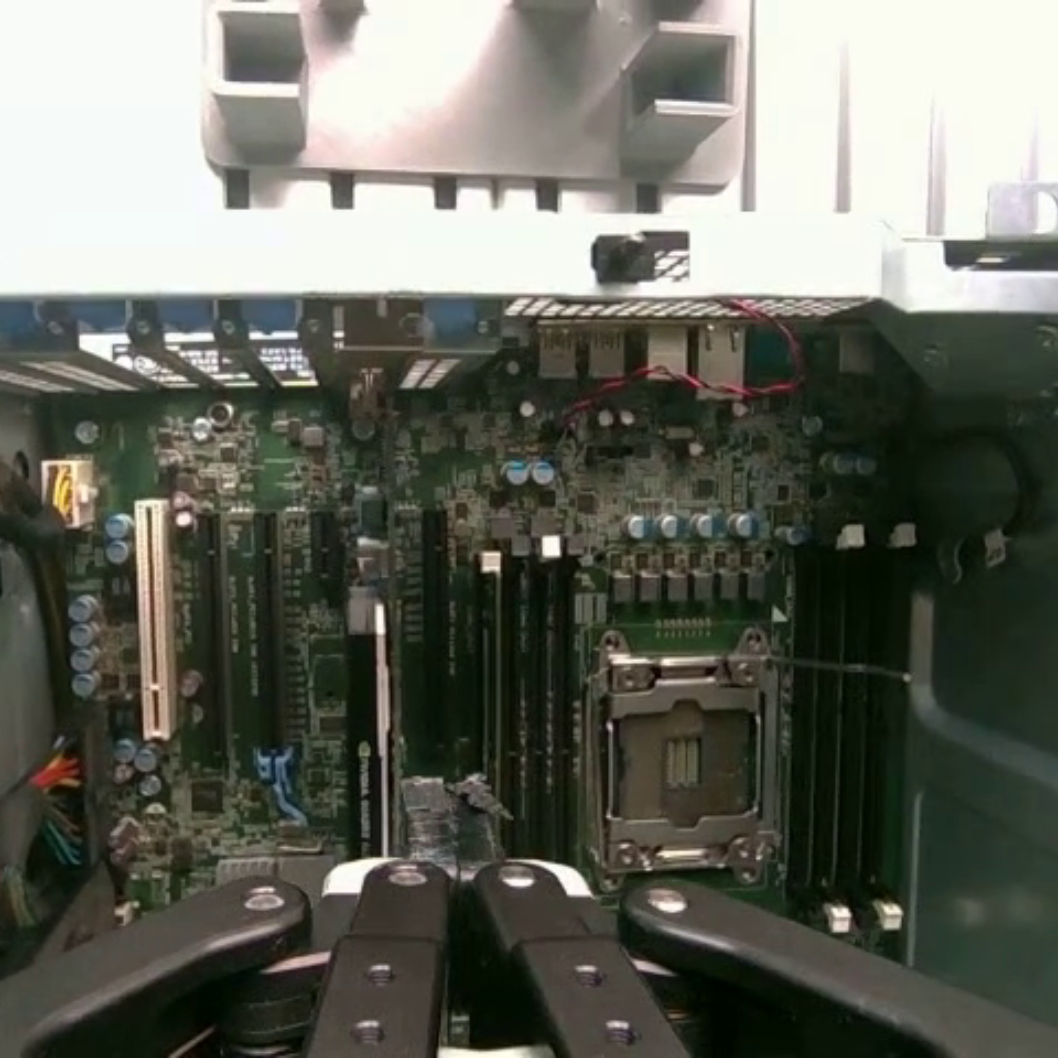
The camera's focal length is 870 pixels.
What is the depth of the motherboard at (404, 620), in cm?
32.8
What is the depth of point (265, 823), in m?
0.33
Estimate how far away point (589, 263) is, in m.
0.17
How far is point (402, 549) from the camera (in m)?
0.32
